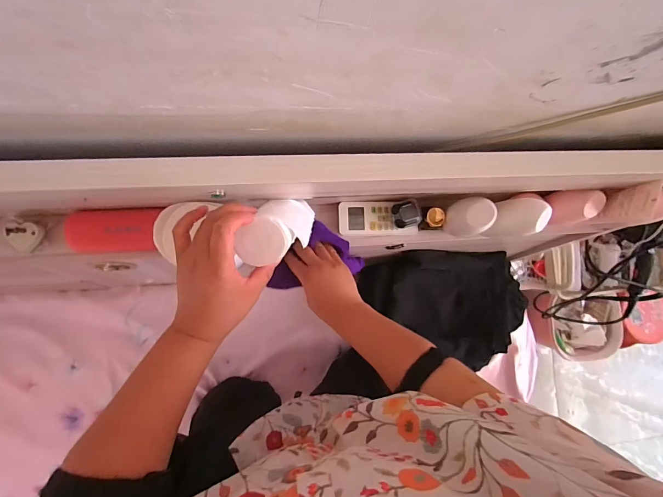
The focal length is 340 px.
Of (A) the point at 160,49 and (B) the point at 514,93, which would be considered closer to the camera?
(A) the point at 160,49

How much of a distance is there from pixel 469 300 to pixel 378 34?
26.02 inches

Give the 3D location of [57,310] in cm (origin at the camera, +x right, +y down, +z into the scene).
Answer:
(-60.5, 13.7, 76.4)

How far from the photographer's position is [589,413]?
1522 mm

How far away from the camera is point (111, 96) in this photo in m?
0.287

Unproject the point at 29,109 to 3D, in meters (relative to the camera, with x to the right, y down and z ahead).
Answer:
(-0.263, -0.121, 0.304)

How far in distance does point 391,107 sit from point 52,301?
839mm

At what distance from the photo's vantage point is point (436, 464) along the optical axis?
0.852ft

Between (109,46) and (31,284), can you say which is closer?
(109,46)

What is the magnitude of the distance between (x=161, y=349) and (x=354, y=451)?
0.199 meters

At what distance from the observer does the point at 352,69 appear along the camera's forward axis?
27.2cm

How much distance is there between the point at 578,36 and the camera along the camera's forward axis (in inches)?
9.74

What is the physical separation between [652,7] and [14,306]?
3.519 ft

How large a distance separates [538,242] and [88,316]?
1038 mm

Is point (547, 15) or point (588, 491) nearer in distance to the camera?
point (588, 491)

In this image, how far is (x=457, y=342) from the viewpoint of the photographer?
0.748 meters

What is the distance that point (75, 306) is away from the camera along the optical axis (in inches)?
30.33

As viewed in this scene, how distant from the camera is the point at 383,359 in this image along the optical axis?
42.3 cm

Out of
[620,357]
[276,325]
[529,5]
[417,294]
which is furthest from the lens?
[620,357]

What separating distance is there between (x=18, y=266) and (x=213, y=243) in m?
0.700

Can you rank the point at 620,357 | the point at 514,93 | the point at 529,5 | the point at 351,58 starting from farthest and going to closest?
the point at 620,357
the point at 514,93
the point at 351,58
the point at 529,5

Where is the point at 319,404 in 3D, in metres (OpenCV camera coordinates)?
(-0.015, 0.200, 0.438)

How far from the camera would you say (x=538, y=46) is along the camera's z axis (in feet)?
0.831
